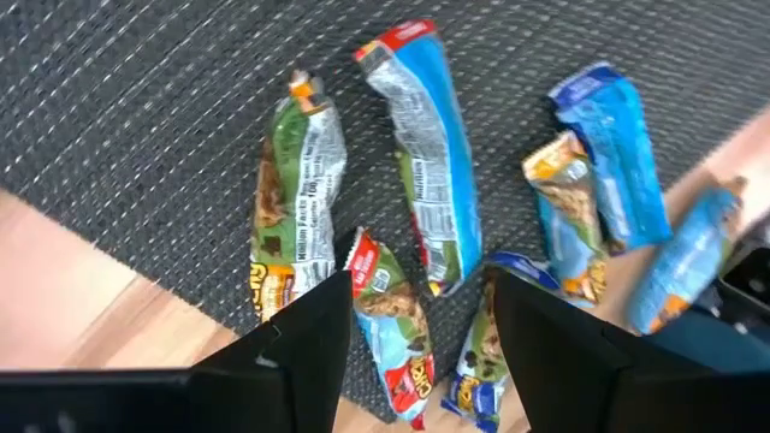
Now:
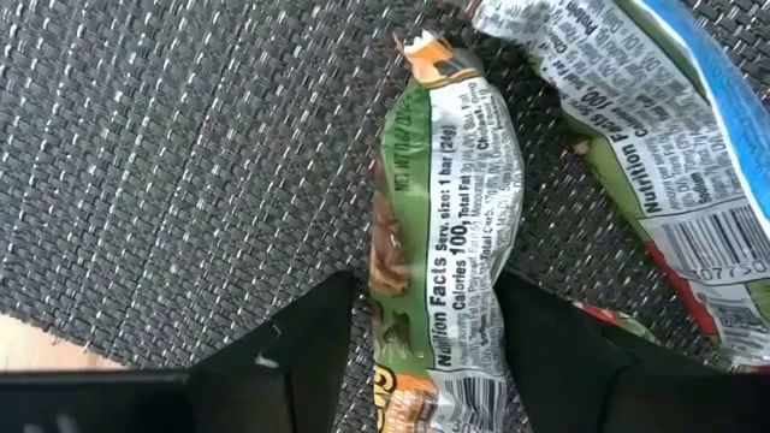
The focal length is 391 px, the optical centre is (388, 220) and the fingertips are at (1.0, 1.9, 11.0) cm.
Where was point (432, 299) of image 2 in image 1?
[298, 223]
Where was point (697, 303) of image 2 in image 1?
[424, 248]
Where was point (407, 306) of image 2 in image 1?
[280, 230]
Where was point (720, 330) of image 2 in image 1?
[429, 262]
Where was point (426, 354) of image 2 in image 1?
[290, 255]
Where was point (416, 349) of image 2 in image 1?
[284, 254]
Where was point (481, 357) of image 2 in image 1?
[323, 251]
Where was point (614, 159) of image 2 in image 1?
[410, 166]
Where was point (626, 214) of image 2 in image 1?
[407, 195]
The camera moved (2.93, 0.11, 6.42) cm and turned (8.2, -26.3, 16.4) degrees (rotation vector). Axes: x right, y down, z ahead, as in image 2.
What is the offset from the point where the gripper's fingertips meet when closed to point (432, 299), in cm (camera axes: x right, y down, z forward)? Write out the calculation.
Same point in image 1: (298, 223)
Lens distortion: small
Without the rotation = (298, 223) rotated by (-8.2, 26.3, -16.4) degrees = (492, 279)
Disparity in x = 492 - 432 = 60 px
Pixels from centre = 492 - 388 = 104 px
Depth = (focal length × move right - pixels from centre × move ahead) / disparity = (391 × 2.93 - 104 × 6.42) / 60 = (1145.63 - 667.68) / 60 = 477.95 / 60 = 8.0 cm
Right of the camera = (x - centre x) × depth / focal length = (432 - 388) × 8.0 / 391 = 0.9 cm
Down from the camera = (y - centre y) × depth / focal length = (299 - 220) × 8.0 / 391 = 1.6 cm
Offset = (right, down, depth) - fingertips = (0.9, 1.6, 8.0) - (1.0, 1.9, 11.0) = (-0.1, -0.3, -3.0) cm
Would the fingertips close on that exact spot? maybe
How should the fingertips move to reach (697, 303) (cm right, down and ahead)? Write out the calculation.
Same point in image 1: (424, 248)
Lens distortion: small
Without the rotation = (424, 248) rotated by (-8.2, 26.3, -16.4) degrees = (646, 272)
Disparity in x = 646 - 697 = -51 px
Pixels from centre = 646 - 388 = 258 px
Depth = (focal length × move right - pixels from centre × move ahead) / disparity = (391 × 2.93 - 258 × 6.42) / (-51) = (1145.63 - 1656.36) / (-51) = -510.73 / (-51) = 10.0 cm
Right of the camera = (x - centre x) × depth / focal length = (697 - 388) × 10.0 / 391 = 7.9 cm
Down from the camera = (y - centre y) × depth / focal length = (303 - 220) × 10.0 / 391 = 2.1 cm
Offset = (right, down, depth) - fingertips = (7.9, 2.1, 10.0) - (1.0, 1.9, 11.0) = (6.9, 0.2, -1.0) cm
Would the fingertips close on that exact spot? no
